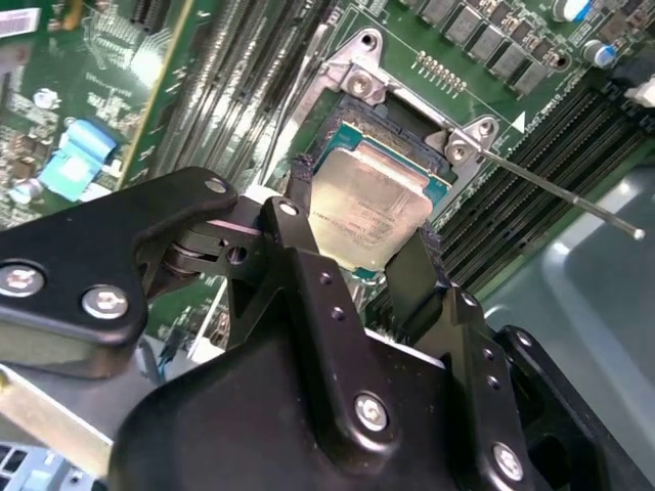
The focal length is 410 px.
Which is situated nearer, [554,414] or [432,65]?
[554,414]

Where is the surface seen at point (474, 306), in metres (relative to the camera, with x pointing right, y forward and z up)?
(0.044, 0.121, -0.019)

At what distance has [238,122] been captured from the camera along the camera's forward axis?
156 mm

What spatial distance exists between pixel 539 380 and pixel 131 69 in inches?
6.53

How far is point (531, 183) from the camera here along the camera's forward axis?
0.17 meters

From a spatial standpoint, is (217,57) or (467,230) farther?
(467,230)

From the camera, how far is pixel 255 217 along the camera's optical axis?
10.9cm

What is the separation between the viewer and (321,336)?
0.07 metres

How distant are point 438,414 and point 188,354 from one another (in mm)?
186

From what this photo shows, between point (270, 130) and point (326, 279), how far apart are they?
0.09 metres

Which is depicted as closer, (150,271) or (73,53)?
(150,271)

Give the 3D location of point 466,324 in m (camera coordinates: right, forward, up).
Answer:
(0.035, 0.102, -0.020)

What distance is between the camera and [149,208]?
84 mm

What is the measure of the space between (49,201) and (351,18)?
15.1 cm

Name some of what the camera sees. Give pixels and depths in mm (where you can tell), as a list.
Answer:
- cpu (374, 199): 141 mm
- thin locking lever (564, 188)

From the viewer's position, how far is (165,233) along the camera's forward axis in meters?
0.08

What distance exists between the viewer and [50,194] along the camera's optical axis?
179mm

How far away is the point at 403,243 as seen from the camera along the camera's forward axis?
152 mm
